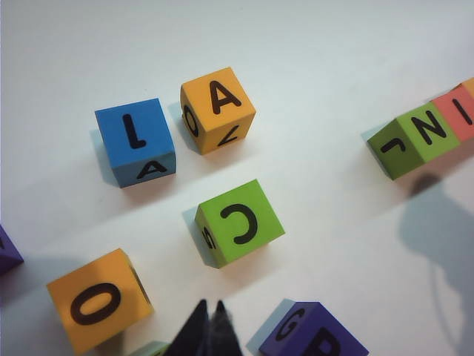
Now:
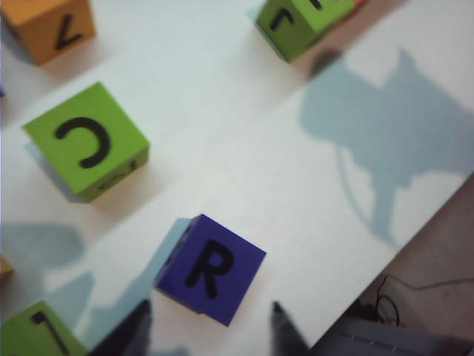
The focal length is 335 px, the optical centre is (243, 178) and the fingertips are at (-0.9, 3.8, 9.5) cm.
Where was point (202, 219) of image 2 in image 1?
[318, 307]
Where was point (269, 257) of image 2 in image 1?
out of view
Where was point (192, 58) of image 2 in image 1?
[313, 165]
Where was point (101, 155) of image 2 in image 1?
[249, 236]
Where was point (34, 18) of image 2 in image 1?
[218, 127]
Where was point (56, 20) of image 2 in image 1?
[229, 128]
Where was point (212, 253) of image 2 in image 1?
[323, 340]
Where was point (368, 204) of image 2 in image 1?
[457, 325]
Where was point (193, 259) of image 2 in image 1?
[307, 342]
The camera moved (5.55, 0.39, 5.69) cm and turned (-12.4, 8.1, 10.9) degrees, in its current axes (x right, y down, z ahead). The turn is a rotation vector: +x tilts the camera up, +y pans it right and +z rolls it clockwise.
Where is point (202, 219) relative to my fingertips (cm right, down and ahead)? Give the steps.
Same point in image 1: (318, 307)
Lens distortion: small
With the camera's turn undone = (318, 307) rotated by (12.4, -8.1, -10.9) degrees = (282, 217)
Parallax in x = 282 − 202 = 80 px
Pixels from centre = 282 − 243 = 39 px
Depth = (focal length × move right − pixels from centre × move ahead) / parallax = (335 × 5.55 − 39 × 5.69) / 80 = (1859.25 − 221.91) / 80 = 1637.34 / 80 = 20.5 cm
Right of the camera = (x − centre x) × depth / focal length = (202 − 243) × 20.5 / 335 = -2.5 cm
Down from the camera = (y − centre y) × depth / focal length = (219 − 178) × 20.5 / 335 = 2.5 cm
From the fingertips = (right, down, depth) − fingertips = (-2.5, 2.5, 20.5) − (-0.9, 3.8, 9.5) = (-1.6, -1.3, 11.0) cm
If I closed now, would that point be between the fingertips? no
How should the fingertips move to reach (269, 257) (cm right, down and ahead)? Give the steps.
Same point in image 1: out of view, so can't triangulate
Depth ≈ 26.9 cm
Right of the camera = (x − centre x) × depth / focal length = (269 − 243) × 26.9 / 335 = 2.1 cm
Down from the camera = (y − centre y) × depth / focal length = (257 − 178) × 26.9 / 335 = 6.3 cm
From the fingertips = (right, down, depth) − fingertips = (2.1, 6.3, 26.9) − (-0.9, 3.8, 9.5) = (3.0, 2.5, 17.4) cm
If I closed now, would that point be between the fingertips? no
